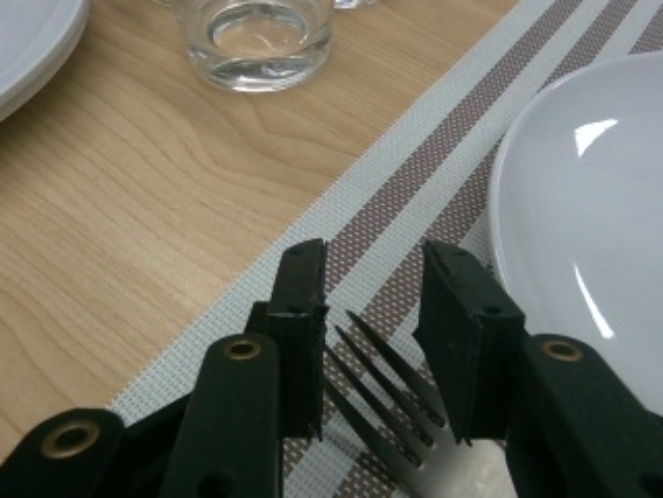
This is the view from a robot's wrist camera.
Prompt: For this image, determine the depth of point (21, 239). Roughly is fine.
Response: Around 15 centimetres.

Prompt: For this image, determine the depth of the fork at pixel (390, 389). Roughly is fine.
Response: Around 12 centimetres.

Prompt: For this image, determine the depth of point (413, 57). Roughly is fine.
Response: Around 20 centimetres.

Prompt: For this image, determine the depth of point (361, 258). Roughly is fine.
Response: Around 15 centimetres.

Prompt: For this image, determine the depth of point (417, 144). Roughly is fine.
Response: Around 17 centimetres.

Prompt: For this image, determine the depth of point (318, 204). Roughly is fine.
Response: Around 16 centimetres.

